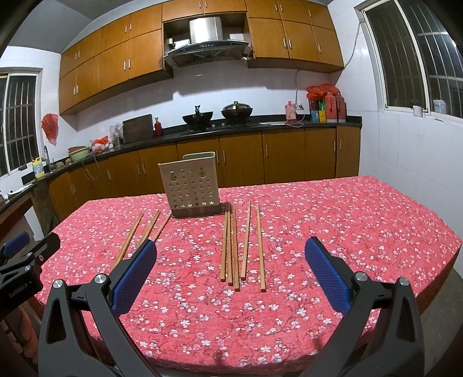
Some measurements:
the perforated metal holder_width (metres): 0.130
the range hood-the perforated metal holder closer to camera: perforated metal holder
